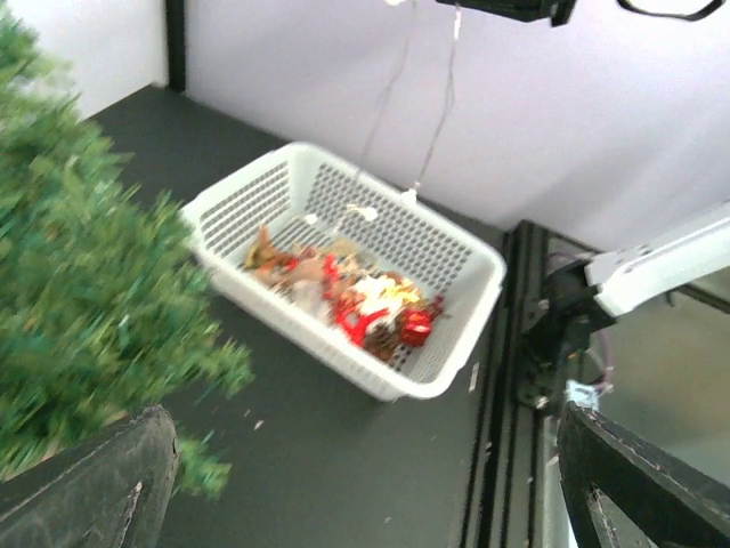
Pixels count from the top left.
> Scanning sideways across the image, starting from which edge, right or left, would the tree turn up sooner?
left
> Which thirds line could the tree reach without crossing the centre of the frame: left or right?
left
